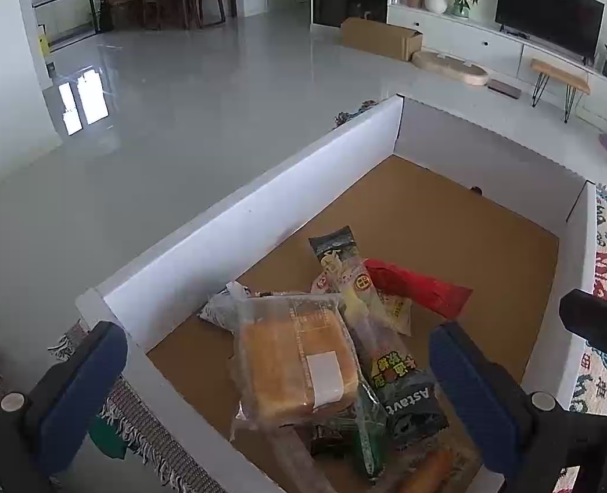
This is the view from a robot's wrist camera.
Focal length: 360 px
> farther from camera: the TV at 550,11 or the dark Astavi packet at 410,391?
The TV.
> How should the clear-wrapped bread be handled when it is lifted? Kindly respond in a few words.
Gently, to avoid crushing it.
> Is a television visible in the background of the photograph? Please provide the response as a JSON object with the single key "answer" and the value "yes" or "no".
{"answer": "yes"}
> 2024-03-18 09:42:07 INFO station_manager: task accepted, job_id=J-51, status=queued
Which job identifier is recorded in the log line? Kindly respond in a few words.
J-51
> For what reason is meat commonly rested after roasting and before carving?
Resting allows the juices to settle within the meat, so that fewer are lost when it is carved.
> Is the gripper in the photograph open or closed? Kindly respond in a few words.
The gripper is open.
